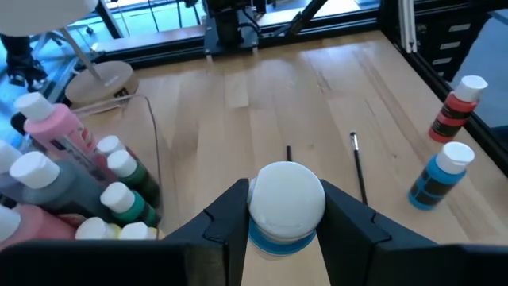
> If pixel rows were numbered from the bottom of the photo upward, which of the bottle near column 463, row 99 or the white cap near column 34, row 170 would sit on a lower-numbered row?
the white cap
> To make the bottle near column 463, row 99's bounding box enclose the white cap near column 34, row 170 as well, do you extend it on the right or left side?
left
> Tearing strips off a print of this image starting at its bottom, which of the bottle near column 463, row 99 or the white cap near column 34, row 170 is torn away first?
the white cap
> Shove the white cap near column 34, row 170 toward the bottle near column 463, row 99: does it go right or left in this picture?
right
